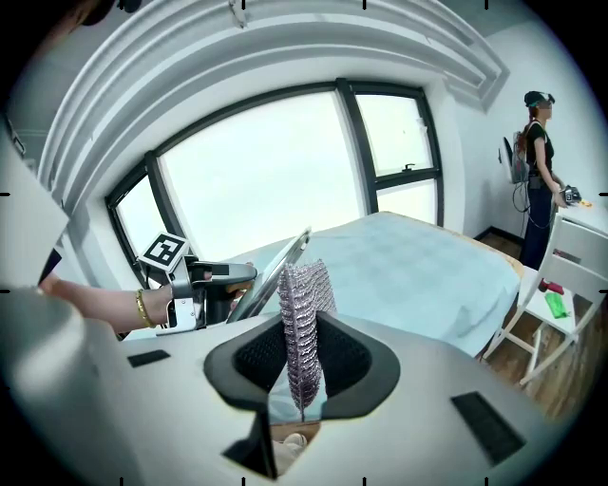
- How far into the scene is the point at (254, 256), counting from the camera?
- 76.1 cm.
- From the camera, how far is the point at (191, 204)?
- 106.0 cm.
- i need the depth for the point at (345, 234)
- 68.1 cm.
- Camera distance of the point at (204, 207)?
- 108.0 cm.
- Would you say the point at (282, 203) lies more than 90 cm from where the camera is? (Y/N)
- Y.
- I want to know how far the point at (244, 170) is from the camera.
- 102.2 cm.
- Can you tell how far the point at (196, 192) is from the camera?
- 103.2 cm.
